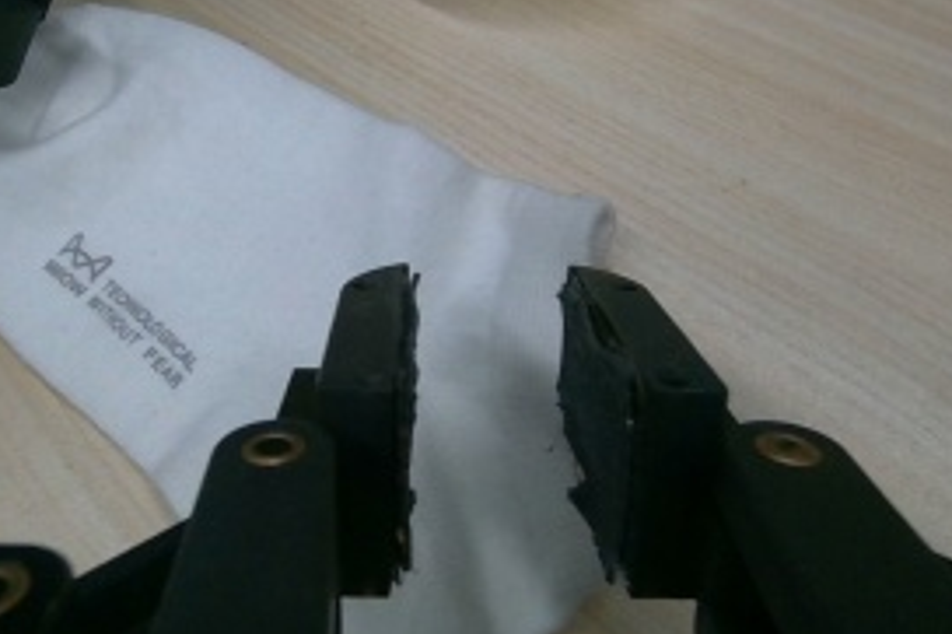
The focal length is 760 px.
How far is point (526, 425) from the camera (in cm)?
12.7
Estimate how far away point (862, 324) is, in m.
0.12
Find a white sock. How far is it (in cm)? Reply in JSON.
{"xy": [162, 194], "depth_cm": 16.2}
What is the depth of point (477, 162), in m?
0.15
